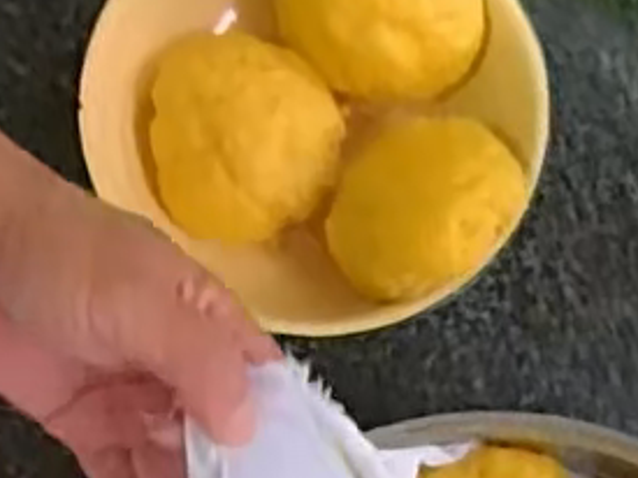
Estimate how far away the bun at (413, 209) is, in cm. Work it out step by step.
Edges: (325, 209), (526, 209)
Physical span ≈ 9.0 cm
Apparent span = 526 - 325 = 201 px
Focal length ≈ 1290 px
Depth = focal length · physical span / apparent span = 1290 · 9.0 / 201 = 57.8 cm
